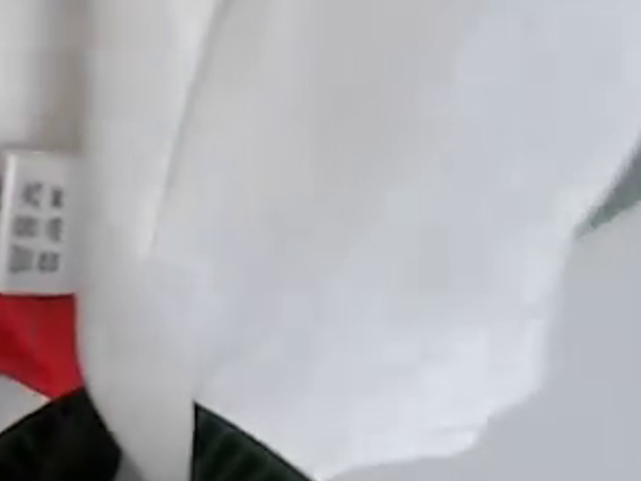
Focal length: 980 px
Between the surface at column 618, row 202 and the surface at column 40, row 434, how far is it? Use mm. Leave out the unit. 379
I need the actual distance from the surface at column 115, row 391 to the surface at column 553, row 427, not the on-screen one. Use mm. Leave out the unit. 339
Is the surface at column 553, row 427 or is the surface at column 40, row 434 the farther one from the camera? surface at column 553, row 427
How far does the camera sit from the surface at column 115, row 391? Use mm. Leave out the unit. 126
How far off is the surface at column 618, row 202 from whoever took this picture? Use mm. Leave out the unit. 454
